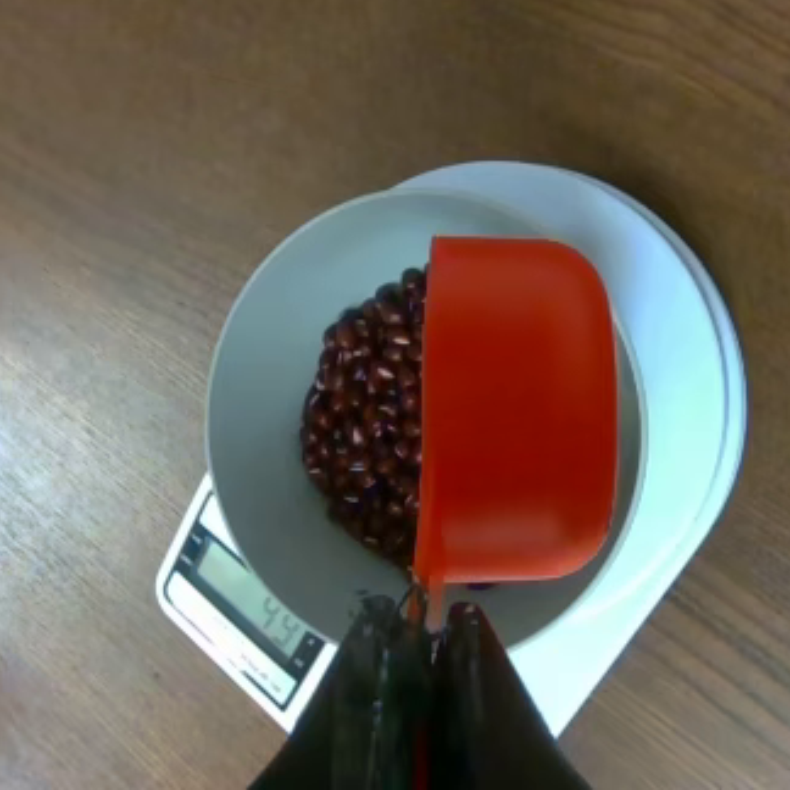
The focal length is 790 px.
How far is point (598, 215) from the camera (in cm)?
22.8
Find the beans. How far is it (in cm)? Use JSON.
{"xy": [369, 423], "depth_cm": 23.5}
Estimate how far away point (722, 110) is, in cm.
25.5
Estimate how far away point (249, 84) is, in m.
0.320
